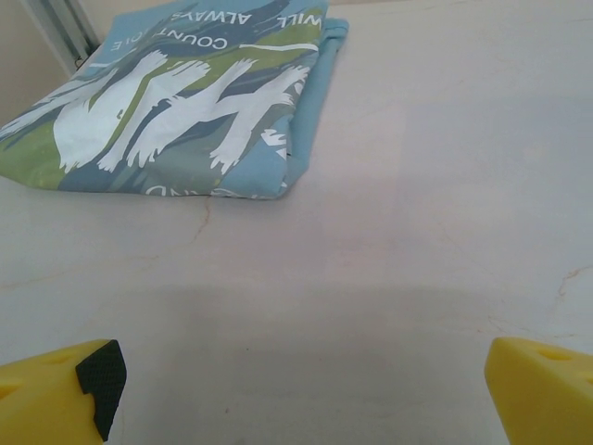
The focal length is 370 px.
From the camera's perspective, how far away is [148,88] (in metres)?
0.234

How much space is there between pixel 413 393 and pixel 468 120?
0.182 meters

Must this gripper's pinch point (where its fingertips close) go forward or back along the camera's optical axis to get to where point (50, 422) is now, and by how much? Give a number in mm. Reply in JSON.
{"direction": "back", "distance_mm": 24}

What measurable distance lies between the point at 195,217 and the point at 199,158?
0.114 ft

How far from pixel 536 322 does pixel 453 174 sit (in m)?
0.093

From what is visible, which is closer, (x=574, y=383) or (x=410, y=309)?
(x=574, y=383)

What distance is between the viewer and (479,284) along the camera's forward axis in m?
0.167

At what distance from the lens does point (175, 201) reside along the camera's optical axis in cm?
22.2

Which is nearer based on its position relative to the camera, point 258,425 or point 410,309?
point 258,425

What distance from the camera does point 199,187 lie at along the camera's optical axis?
20.6cm

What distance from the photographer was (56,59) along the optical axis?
0.406 metres

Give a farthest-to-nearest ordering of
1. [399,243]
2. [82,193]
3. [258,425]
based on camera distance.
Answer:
[82,193]
[399,243]
[258,425]

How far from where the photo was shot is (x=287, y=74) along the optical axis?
23.8 centimetres

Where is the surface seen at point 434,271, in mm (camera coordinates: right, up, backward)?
(66, -24, -174)

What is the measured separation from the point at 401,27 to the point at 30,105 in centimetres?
38.0

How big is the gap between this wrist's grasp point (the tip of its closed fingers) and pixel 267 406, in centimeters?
6.5

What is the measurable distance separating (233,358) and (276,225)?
74mm

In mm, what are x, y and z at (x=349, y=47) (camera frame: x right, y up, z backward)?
(47, 155, -324)

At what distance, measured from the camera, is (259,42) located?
0.271 m

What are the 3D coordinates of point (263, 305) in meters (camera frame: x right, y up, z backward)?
(-0.016, -0.039, -0.172)

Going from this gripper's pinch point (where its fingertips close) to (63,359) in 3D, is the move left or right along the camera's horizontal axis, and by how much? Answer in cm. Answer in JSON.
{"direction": "left", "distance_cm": 5.4}

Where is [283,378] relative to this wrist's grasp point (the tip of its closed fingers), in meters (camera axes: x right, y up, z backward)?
(-0.007, -0.030, -0.057)

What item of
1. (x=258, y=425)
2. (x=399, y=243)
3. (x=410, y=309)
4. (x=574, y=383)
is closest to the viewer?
(x=574, y=383)

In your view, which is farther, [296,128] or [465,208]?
[296,128]

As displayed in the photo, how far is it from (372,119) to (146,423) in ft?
0.719

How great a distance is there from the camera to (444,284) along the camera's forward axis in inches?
6.66

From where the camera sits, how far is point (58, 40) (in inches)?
15.88
